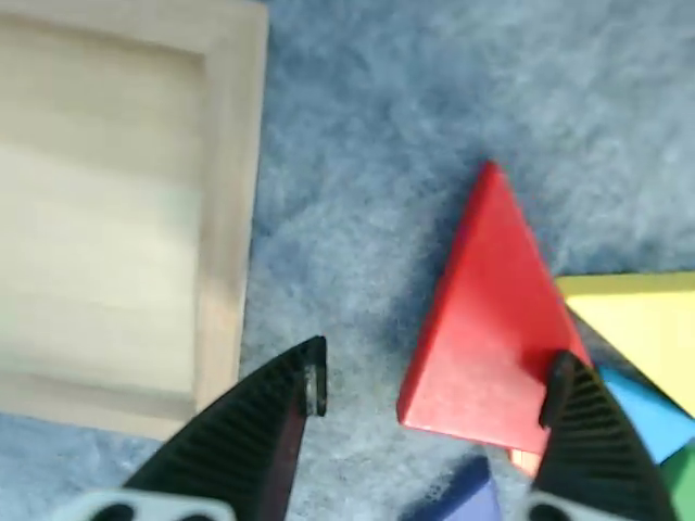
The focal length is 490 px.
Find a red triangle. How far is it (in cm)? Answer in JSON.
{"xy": [497, 322], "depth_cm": 10.7}
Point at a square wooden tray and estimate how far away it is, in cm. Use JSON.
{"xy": [131, 98], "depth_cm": 9.0}
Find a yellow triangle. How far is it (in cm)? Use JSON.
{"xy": [643, 314], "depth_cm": 10.5}
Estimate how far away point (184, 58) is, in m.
0.084
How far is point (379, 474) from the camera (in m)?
0.154
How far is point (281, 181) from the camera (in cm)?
9.9
